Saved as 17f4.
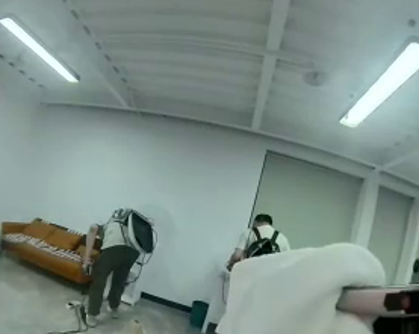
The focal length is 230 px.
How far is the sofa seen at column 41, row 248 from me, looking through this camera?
~2.58 m

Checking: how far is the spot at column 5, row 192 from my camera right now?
~3.23 m

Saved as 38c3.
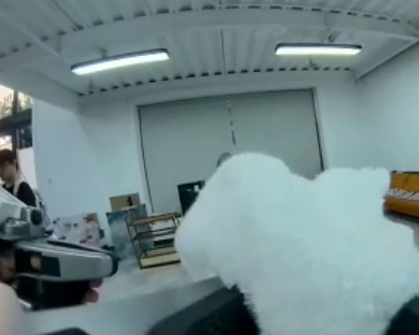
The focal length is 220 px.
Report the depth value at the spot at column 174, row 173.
~4.59 m

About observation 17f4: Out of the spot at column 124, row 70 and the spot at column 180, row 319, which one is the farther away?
the spot at column 124, row 70

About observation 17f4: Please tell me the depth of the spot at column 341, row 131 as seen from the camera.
~2.89 m

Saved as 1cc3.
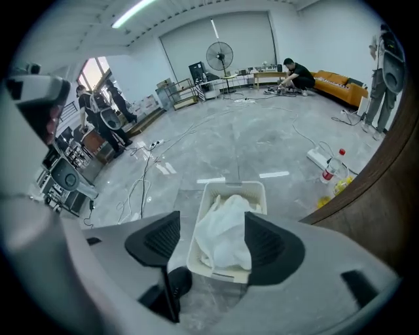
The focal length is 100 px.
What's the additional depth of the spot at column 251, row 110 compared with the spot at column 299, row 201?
~0.85 m

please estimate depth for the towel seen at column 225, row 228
~0.31 m

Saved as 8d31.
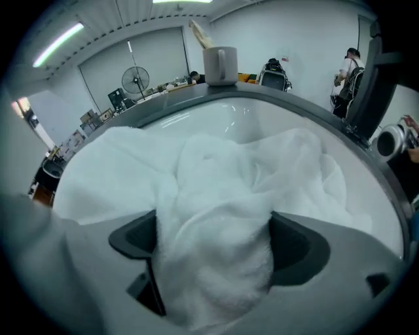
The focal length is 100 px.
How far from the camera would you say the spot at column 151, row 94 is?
~2.86 m

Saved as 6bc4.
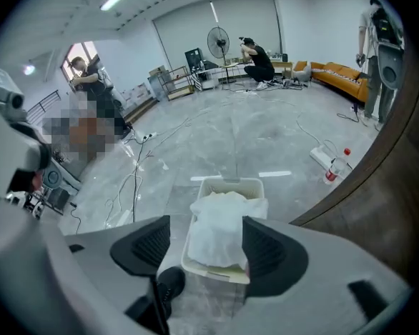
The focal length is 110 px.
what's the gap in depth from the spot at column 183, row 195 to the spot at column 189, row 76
~1.60 m

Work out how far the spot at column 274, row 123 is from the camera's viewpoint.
~0.87 m

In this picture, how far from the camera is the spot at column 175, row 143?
~1.01 m

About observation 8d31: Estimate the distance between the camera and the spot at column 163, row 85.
~2.88 m

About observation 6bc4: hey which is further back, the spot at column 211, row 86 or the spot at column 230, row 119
the spot at column 211, row 86

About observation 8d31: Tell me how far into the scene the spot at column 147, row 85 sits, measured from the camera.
~2.31 m

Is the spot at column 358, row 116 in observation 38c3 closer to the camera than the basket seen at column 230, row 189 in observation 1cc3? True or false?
false

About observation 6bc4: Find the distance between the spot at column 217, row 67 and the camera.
~1.82 m

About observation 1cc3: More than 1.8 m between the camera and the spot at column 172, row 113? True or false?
true

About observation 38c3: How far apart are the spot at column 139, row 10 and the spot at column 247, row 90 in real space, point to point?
~2.52 m

